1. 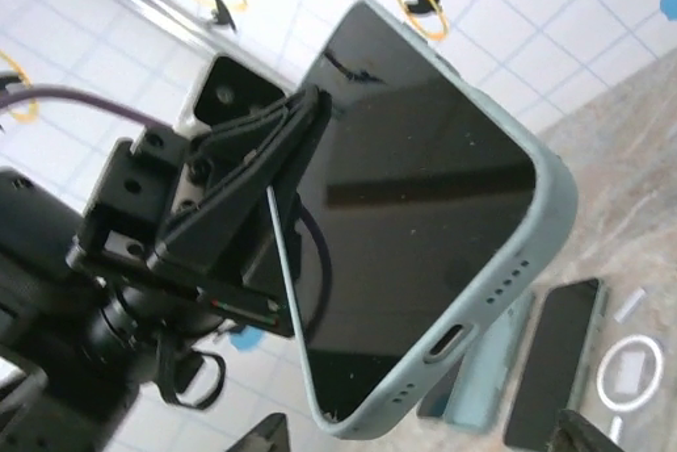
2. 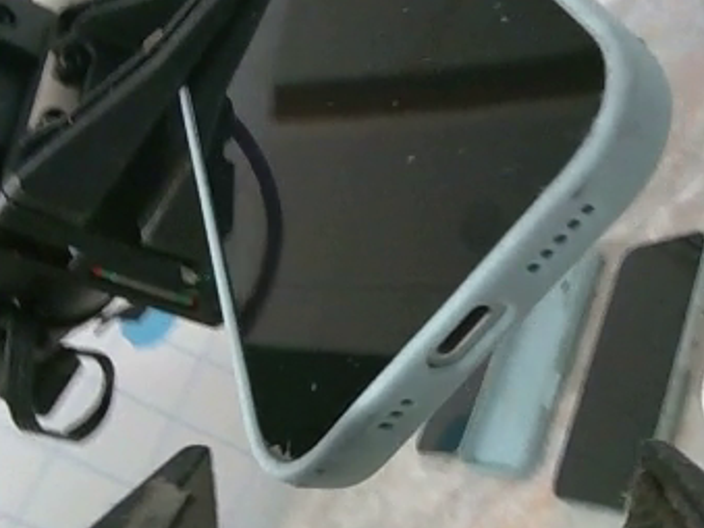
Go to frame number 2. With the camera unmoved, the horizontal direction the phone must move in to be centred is left.
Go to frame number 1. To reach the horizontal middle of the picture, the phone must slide left.
